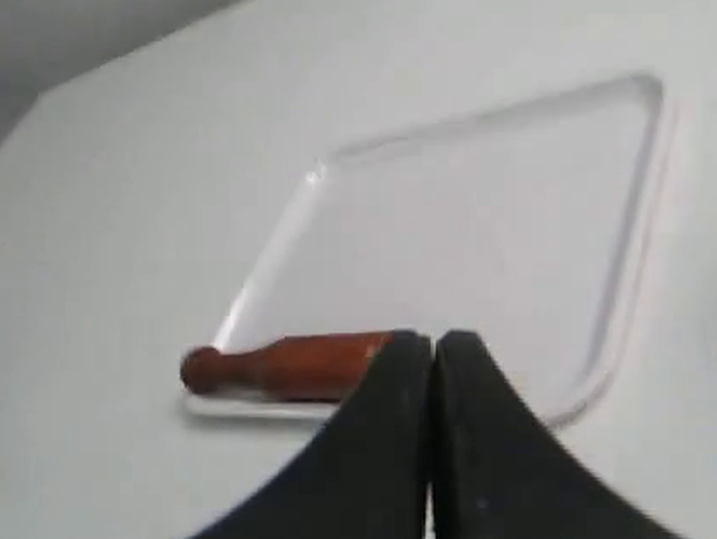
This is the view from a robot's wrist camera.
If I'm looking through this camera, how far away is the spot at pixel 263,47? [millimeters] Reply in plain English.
In this image, the depth of the spot at pixel 263,47 is roughly 773mm.

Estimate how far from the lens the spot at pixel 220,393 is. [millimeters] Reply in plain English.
The distance from the camera to the spot at pixel 220,393 is 463mm.

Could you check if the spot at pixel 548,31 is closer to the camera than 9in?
No.

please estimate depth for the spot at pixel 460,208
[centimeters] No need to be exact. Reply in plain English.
The camera sees the spot at pixel 460,208 at a depth of 44cm.

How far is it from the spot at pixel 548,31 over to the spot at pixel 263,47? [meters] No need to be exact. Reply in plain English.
The actual distance between the spot at pixel 548,31 and the spot at pixel 263,47 is close to 0.35m.

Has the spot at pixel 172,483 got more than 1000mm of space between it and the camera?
No.

